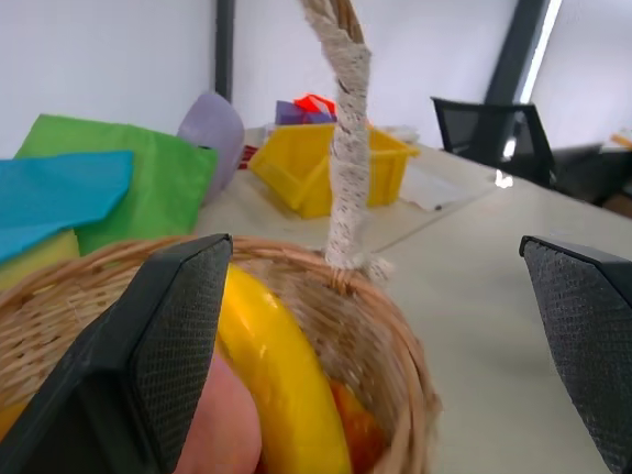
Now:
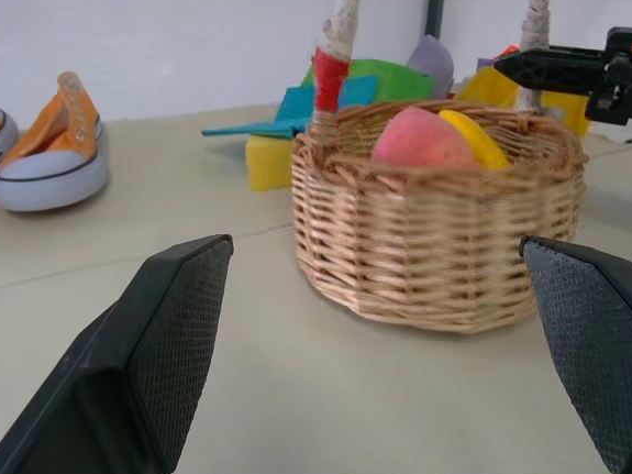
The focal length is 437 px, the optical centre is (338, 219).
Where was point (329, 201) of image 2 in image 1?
out of view
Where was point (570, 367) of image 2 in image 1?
on the gripper
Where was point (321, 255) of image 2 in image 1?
out of view
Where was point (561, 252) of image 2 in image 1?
on the gripper
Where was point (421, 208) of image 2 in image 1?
out of view
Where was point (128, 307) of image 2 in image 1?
on the gripper
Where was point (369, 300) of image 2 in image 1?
out of view
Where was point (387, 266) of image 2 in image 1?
out of view
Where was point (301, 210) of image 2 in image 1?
out of view
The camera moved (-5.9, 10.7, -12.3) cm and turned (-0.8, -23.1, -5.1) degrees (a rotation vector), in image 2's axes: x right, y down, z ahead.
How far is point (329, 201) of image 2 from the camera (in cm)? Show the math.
Same point in image 1: out of view, so can't triangulate
Depth ≈ 26.1 cm
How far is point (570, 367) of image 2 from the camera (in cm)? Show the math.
Same point in image 1: it moves with the camera, so can't triangulate
Depth ≈ 8.2 cm
